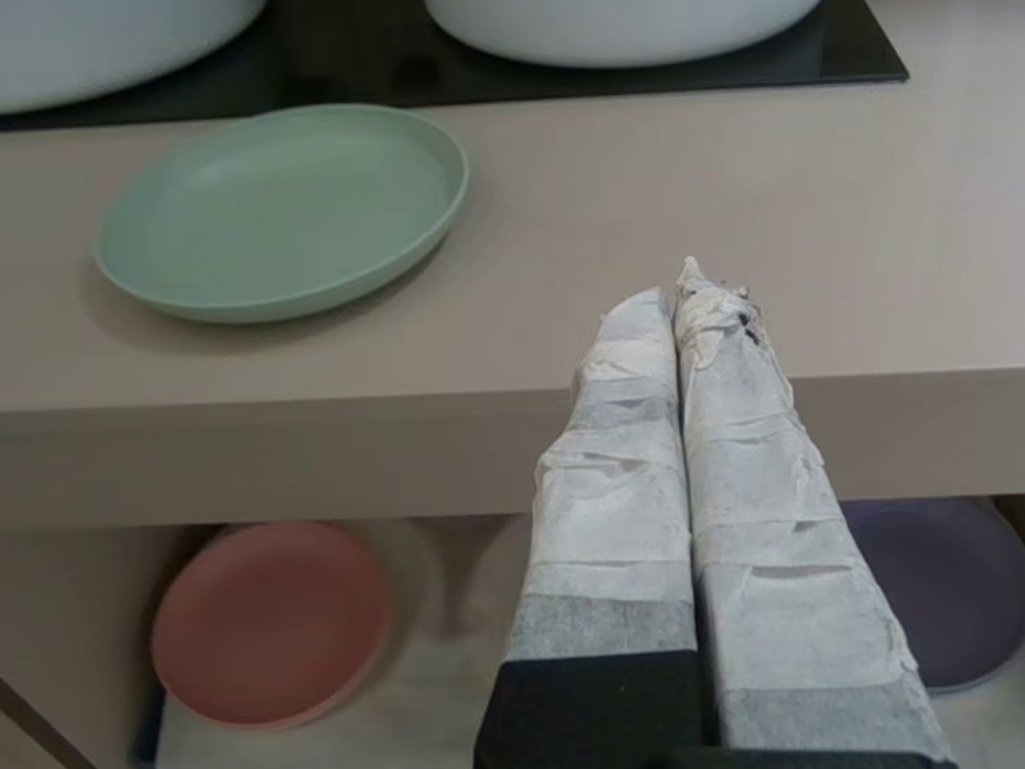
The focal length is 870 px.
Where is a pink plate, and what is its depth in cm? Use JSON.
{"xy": [271, 622], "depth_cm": 74.6}
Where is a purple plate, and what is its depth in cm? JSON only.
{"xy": [944, 585], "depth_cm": 71.4}
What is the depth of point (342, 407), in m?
0.370
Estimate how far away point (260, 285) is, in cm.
42.5
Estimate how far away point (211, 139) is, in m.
0.501
